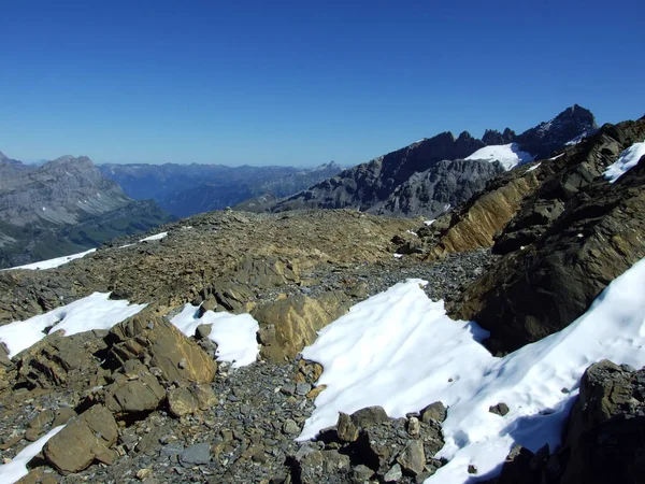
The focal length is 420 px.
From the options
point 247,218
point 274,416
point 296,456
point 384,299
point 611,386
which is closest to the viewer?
point 611,386

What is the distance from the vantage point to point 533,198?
25.9 metres

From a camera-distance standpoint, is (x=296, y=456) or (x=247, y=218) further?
(x=247, y=218)

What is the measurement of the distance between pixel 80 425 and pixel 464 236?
21398 millimetres

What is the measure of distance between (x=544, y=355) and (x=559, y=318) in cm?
181

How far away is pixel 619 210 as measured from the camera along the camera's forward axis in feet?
47.2

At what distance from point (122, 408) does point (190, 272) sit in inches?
466

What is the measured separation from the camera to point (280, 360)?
1619 cm

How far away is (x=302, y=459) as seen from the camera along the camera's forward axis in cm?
1088

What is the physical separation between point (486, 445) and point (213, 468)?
7.28 meters

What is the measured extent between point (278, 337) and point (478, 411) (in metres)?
8.42

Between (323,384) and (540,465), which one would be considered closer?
(540,465)

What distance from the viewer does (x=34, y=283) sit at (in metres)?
26.9

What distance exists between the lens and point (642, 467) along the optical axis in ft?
21.0

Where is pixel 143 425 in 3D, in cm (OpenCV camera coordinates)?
(-567, 580, 1333)

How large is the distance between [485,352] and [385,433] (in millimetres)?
4835

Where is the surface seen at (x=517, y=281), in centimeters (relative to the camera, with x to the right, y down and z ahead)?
(691, 139, 1491)

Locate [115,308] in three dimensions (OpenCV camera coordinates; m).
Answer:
(-11.55, 3.69, 23.50)

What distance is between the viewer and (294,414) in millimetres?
13414

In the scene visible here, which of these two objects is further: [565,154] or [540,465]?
[565,154]

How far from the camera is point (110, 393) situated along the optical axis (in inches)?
538

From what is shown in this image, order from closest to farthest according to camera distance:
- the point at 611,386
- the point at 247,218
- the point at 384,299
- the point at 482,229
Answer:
the point at 611,386 < the point at 384,299 < the point at 482,229 < the point at 247,218

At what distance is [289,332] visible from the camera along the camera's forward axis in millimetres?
17094
